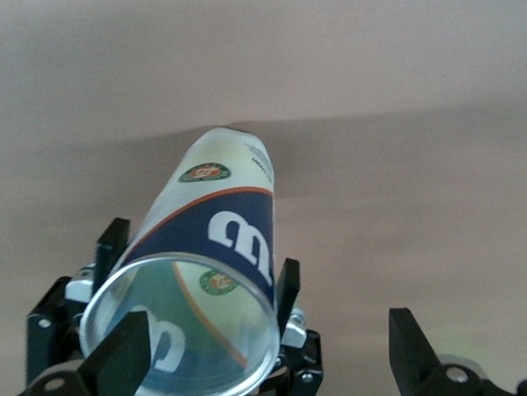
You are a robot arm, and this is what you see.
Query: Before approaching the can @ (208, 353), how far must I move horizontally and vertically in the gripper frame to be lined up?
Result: 3.0 cm left, then 2.9 cm down
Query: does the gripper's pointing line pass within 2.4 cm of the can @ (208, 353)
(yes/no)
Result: no
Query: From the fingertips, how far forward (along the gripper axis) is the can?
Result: 2.2 cm
